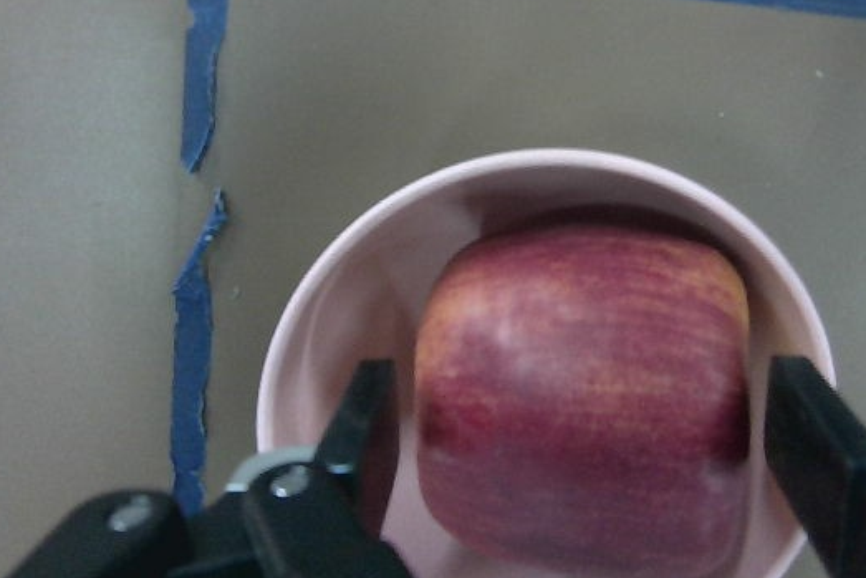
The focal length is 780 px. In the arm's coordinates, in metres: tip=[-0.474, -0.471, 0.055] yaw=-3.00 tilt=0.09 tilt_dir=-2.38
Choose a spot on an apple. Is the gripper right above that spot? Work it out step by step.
Apple: pixel (583, 426)
Spot straight below the gripper: (580, 396)
Gap right in the picture: about -0.002 m
Gap up in the picture: about 0.002 m
Picture right, in the arm's axes = (cos(yaw), sin(yaw)) = (cos(-3.00), sin(-3.00)) = (-0.990, -0.141)
Picture up, in the arm's axes = (-sin(yaw), cos(yaw)) = (0.141, -0.990)
Move = gap right * picture right + gap up * picture up = -0.002 * (-0.990, -0.141) + 0.002 * (0.141, -0.990) = (0.002, -0.002) m
Target = tip + move = (-0.474, -0.471) + (0.002, -0.002) = (-0.472, -0.473) m
Distance to move = sqrt(0.002^2 + (-0.002)^2) = 0.003 m
Lined up (within 0.02 m)? 0.003 < 0.02, so yes
